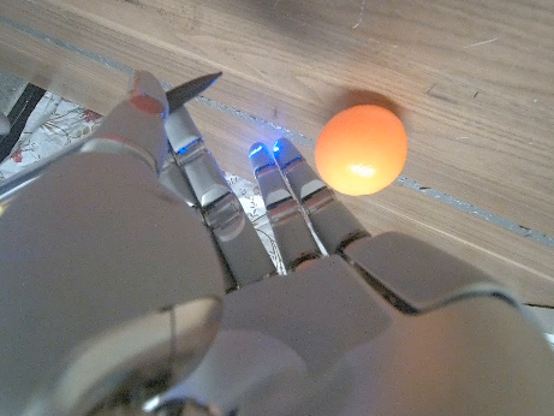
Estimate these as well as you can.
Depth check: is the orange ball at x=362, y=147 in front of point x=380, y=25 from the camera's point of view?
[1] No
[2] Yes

1

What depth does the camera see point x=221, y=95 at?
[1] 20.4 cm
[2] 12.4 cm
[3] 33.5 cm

3

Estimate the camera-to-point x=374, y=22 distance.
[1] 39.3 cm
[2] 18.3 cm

2

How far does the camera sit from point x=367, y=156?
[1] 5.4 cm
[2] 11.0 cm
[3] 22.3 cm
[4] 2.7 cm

3

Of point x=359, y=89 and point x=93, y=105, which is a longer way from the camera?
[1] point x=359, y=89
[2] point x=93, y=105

2

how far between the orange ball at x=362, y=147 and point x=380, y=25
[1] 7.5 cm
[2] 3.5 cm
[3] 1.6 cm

1

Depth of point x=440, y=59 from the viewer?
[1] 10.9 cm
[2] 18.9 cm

2

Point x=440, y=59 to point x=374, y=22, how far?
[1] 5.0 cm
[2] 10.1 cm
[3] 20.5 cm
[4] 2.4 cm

1

